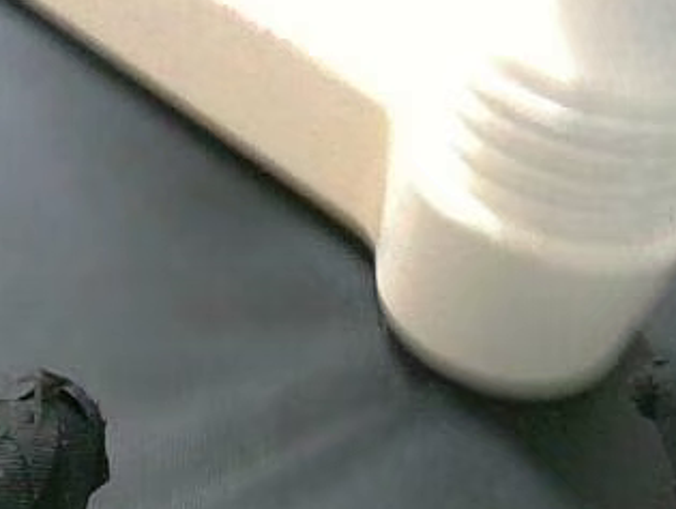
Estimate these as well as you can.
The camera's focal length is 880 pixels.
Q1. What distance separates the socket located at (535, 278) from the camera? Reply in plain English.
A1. Depth: 14.3 cm.

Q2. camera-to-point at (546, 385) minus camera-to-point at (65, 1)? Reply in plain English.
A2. Close to -7.9 cm.

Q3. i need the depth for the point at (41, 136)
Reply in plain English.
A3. I'd say 20.4 cm.

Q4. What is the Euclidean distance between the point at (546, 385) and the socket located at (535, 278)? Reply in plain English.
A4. It comes to 2.7 cm.

